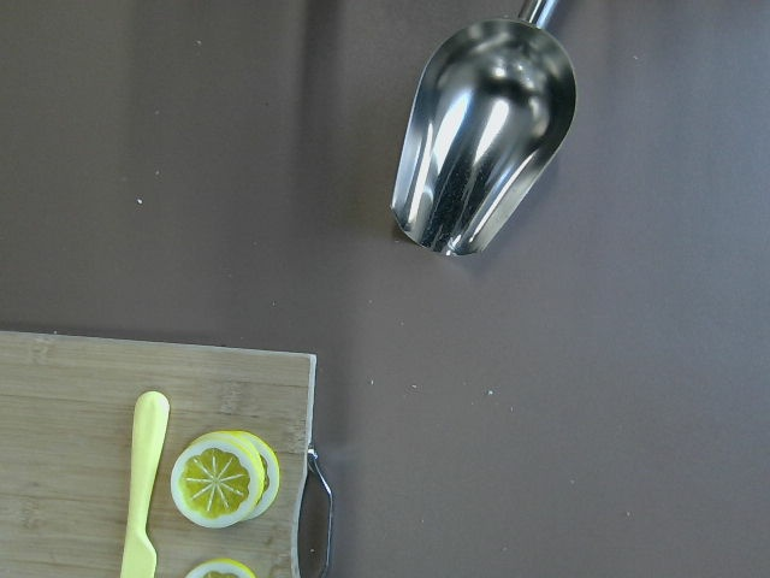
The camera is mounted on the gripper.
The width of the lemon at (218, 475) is 6.0 cm.
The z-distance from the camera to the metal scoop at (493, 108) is 35.5 cm.
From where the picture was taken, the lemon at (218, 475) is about 35.7 cm away.
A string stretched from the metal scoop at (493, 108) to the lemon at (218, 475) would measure 29.3 cm.
